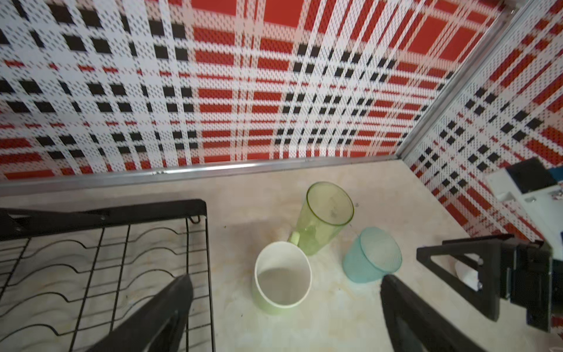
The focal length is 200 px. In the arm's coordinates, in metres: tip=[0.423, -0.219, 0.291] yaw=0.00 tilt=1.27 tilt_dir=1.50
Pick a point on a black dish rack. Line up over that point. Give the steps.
Black dish rack: at (94, 279)
Where the gripper would land: below the image
Gap right in the image ~ -0.229 m
Gap up in the image ~ 0.074 m
Image right, in the arm's axes = (cos(yaw), sin(yaw)) = (cos(0.00), sin(0.00)) = (1.000, 0.000)
Image up, in the arm's axes = (-sin(yaw), cos(yaw)) = (0.000, 1.000)
Move = gap right * image right + gap up * image up = -0.229 * (1.000, 0.000) + 0.074 * (0.000, 1.000) = (-0.229, 0.074) m
New position = tip + move = (0.423, -0.219) + (-0.229, 0.074) = (0.194, -0.145) m
Length of the move = sqrt((-0.229)**2 + 0.074**2) = 0.241 m
Already lined up (within 0.02 m)? 0.241 >= 0.02, so no
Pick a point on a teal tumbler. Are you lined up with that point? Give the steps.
Teal tumbler: at (370, 264)
Where the gripper would land: below the image
Gap right in the image ~ 0.187 m
Gap up in the image ~ 0.101 m
Image right, in the arm's axes = (cos(yaw), sin(yaw)) = (cos(0.00), sin(0.00)) = (1.000, 0.000)
Image up, in the arm's axes = (-sin(yaw), cos(yaw)) = (0.000, 1.000)
Move = gap right * image right + gap up * image up = 0.187 * (1.000, 0.000) + 0.101 * (0.000, 1.000) = (0.187, 0.101) m
New position = tip + move = (0.423, -0.219) + (0.187, 0.101) = (0.610, -0.118) m
Length of the move = sqrt(0.187**2 + 0.101**2) = 0.213 m
Lined up (within 0.02 m)? 0.213 >= 0.02, so no
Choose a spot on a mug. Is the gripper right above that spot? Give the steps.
Mug: at (288, 264)
Where the gripper would land: below the image
Gap right in the image ~ 0.060 m
Gap up in the image ~ 0.109 m
Image right, in the arm's axes = (cos(yaw), sin(yaw)) = (cos(0.00), sin(0.00)) = (1.000, 0.000)
Image up, in the arm's axes = (-sin(yaw), cos(yaw)) = (0.000, 1.000)
Move = gap right * image right + gap up * image up = 0.060 * (1.000, 0.000) + 0.109 * (0.000, 1.000) = (0.060, 0.109) m
New position = tip + move = (0.423, -0.219) + (0.060, 0.109) = (0.483, -0.110) m
Length of the move = sqrt(0.060**2 + 0.109**2) = 0.124 m
Lined up (within 0.02 m)? 0.124 >= 0.02, so no
